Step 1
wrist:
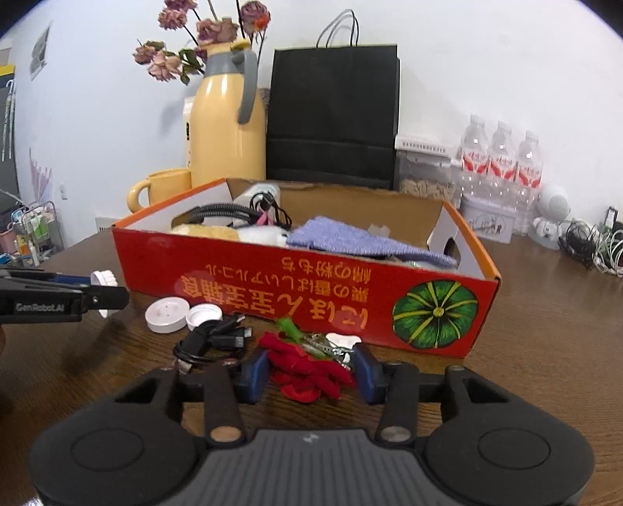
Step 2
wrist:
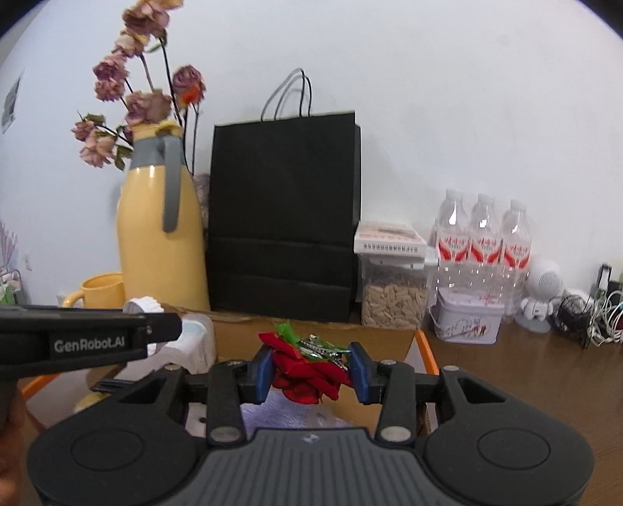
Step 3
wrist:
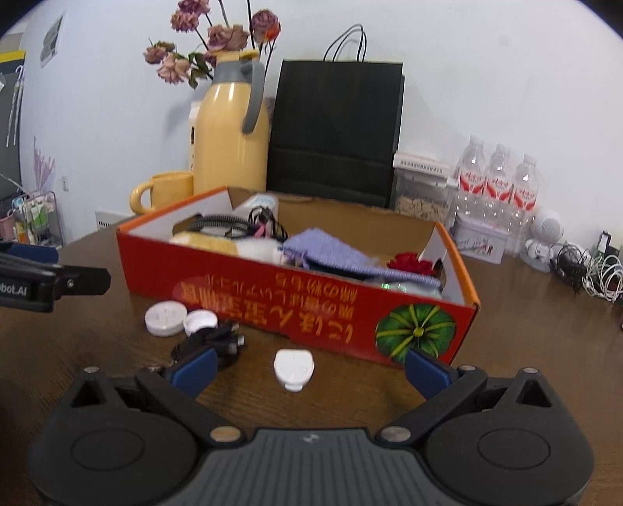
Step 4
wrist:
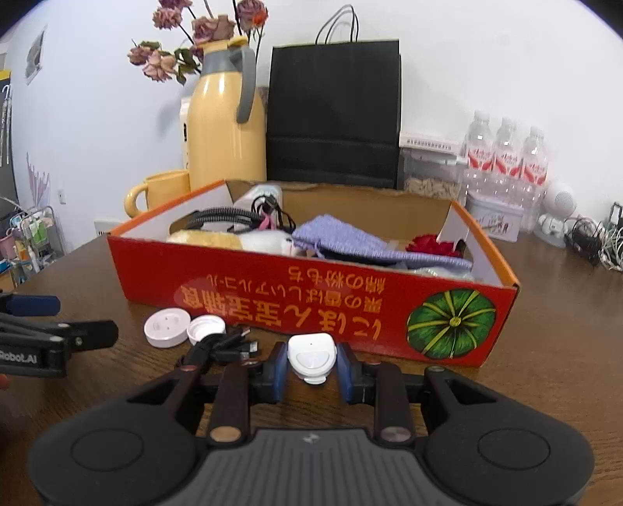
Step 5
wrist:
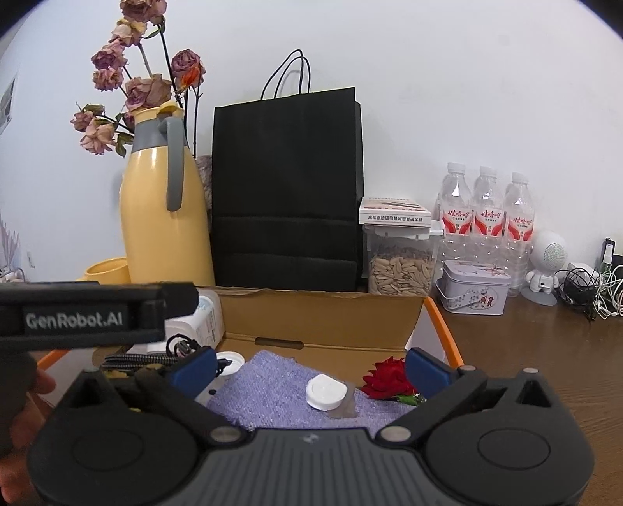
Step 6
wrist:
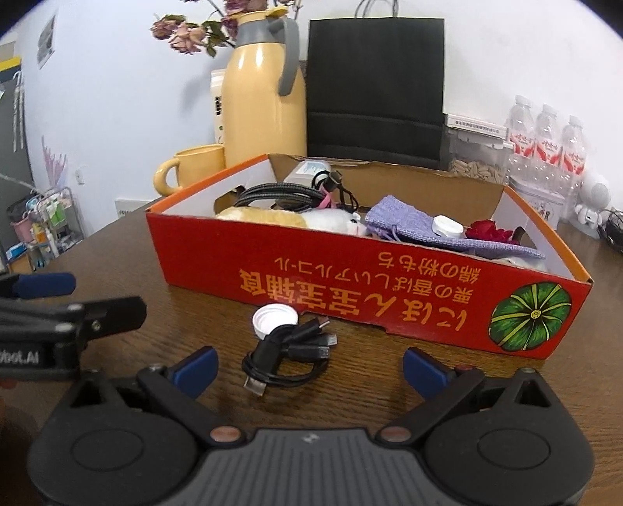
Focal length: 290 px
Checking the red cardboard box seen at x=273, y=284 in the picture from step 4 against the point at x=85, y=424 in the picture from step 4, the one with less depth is the point at x=85, y=424 in the picture from step 4.
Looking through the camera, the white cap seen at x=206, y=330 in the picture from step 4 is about 20.2 centimetres away.
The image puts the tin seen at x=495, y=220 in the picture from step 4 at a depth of 41.9 centimetres.
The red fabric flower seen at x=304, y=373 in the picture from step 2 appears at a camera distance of 12.9 centimetres.
